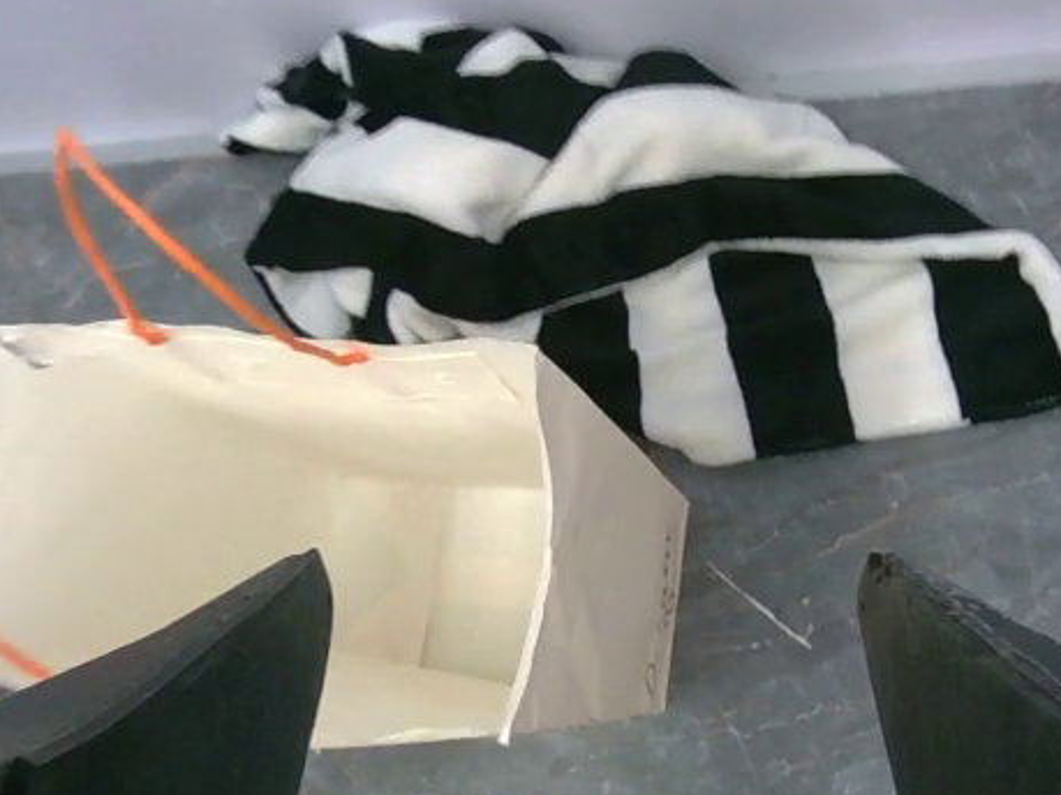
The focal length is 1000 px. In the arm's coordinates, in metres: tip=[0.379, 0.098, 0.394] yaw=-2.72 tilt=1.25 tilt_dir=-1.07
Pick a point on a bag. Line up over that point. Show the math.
Bag: pixel (149, 456)
Spot straight below the gripper: (781, 753)
Offset right in the picture ≈ -0.216 m
Offset up in the picture ≈ 0.097 m
Picture right, in the arm's axes = (cos(yaw), sin(yaw)) = (cos(-2.72), sin(-2.72)) = (-0.912, -0.409)
Picture up, in the arm's axes = (-sin(yaw), cos(yaw)) = (0.409, -0.912)
Move = offset right × picture right + offset up × picture up = -0.216 × (-0.912, -0.409) + 0.097 × (0.409, -0.912) = (0.237, 0.000) m
Target = tip + move = (0.379, 0.098) + (0.237, 0.000) = (0.616, 0.098) m
Distance to move = √(0.237² + 0.000²) = 0.237 m
Already lined up (within 0.02 m)? 0.237 ≥ 0.02, so no
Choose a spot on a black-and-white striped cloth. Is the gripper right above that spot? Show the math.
Black-and-white striped cloth: pixel (597, 209)
Spot straight below the gripper: (781, 753)
Offset right in the picture ≈ -0.081 m
Offset up in the picture ≈ 0.294 m
Picture right, in the arm's axes = (cos(yaw), sin(yaw)) = (cos(-2.72), sin(-2.72)) = (-0.912, -0.409)
Picture up, in the arm's axes = (-sin(yaw), cos(yaw)) = (0.409, -0.912)
Move = offset right × picture right + offset up × picture up = -0.081 × (-0.912, -0.409) + 0.294 × (0.409, -0.912) = (0.194, -0.235) m
Target = tip + move = (0.379, 0.098) + (0.194, -0.235) = (0.573, -0.137) m
Distance to move = √(0.194² + (-0.235)²) = 0.305 m
Lined up (within 0.02 m)? 0.305 ≥ 0.02, so no
